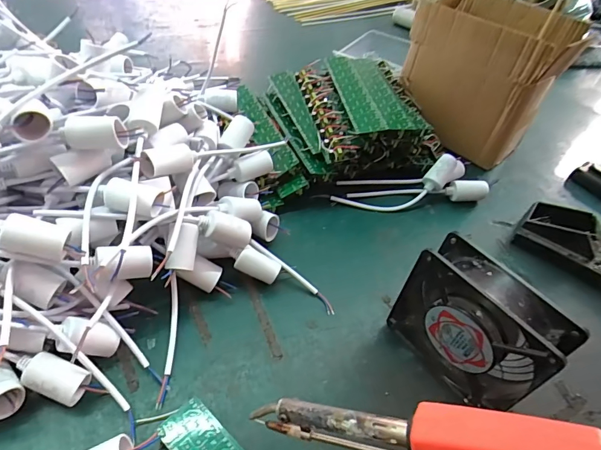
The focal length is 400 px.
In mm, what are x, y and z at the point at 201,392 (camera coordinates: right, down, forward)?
(-85, 143, 340)

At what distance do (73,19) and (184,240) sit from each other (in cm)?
75.3

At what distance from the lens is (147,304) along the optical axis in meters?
0.387

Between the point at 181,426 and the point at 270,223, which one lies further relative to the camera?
the point at 270,223

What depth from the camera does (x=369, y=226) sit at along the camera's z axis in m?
0.511

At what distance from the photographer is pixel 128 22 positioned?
0.859 metres

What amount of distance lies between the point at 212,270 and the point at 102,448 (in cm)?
17.5

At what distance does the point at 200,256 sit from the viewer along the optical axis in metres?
0.409

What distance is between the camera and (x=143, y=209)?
1.078 ft

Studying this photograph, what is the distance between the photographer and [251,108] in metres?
0.575

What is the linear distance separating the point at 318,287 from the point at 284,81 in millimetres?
347

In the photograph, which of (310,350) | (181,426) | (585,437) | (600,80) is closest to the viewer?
(585,437)

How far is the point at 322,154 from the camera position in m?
0.500

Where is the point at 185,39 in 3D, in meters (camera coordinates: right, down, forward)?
(-0.246, -0.395, 0.840)

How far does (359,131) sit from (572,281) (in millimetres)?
297

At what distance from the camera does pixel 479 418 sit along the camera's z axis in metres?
0.194

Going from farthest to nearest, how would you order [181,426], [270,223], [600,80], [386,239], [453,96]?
[600,80] → [453,96] → [386,239] → [270,223] → [181,426]

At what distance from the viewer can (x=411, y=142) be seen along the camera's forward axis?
0.550 m

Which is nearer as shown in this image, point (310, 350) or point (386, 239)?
point (310, 350)

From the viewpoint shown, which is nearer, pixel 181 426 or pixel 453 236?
pixel 181 426

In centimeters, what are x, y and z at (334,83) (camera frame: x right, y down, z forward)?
(4.8, -20.0, 56.7)

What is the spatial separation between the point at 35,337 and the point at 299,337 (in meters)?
0.225
